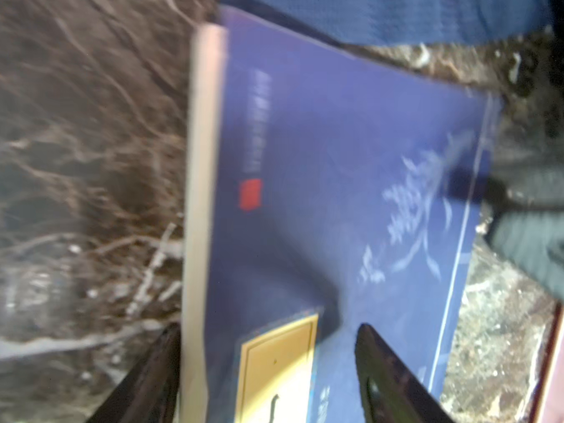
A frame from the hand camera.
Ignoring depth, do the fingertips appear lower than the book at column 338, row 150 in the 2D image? yes
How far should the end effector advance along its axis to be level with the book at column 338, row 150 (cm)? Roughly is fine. 3
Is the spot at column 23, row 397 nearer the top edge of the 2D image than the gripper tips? no
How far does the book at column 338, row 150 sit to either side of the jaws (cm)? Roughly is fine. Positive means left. -3
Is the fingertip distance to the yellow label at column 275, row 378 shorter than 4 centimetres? yes
